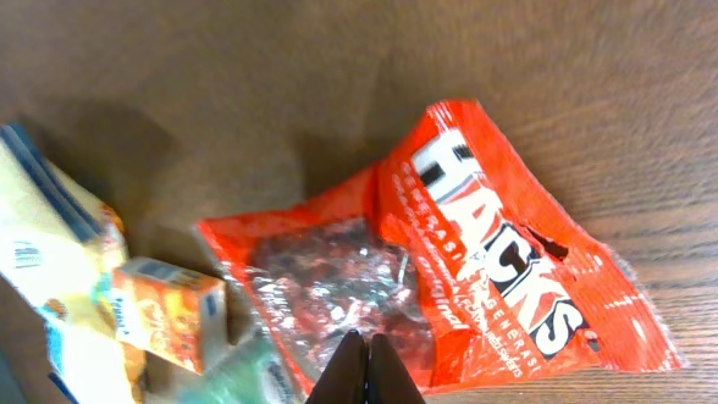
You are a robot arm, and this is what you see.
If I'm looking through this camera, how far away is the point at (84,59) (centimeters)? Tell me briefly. The point at (84,59) is at a depth of 25.3 centimeters.
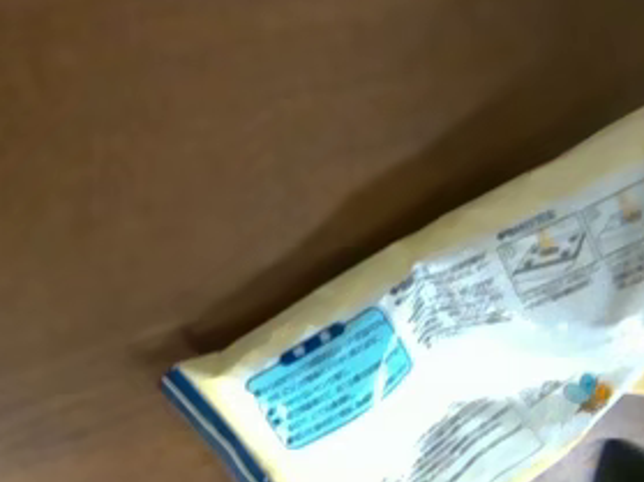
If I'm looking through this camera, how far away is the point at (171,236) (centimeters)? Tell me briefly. The point at (171,236) is at a depth of 28.5 centimeters.
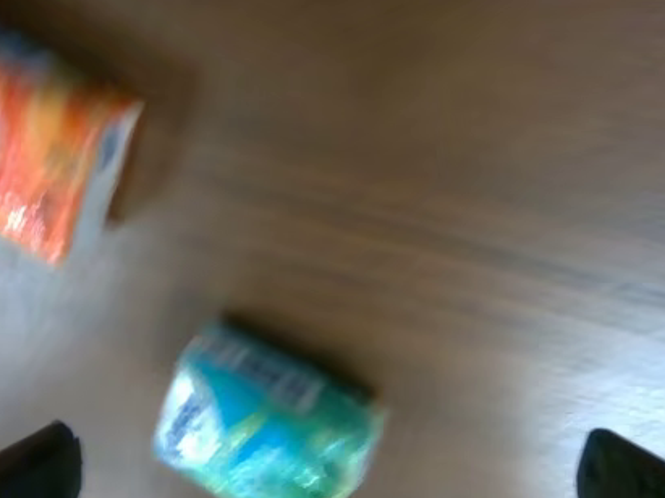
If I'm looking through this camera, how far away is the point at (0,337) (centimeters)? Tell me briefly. The point at (0,337) is at a depth of 23.1 centimeters.
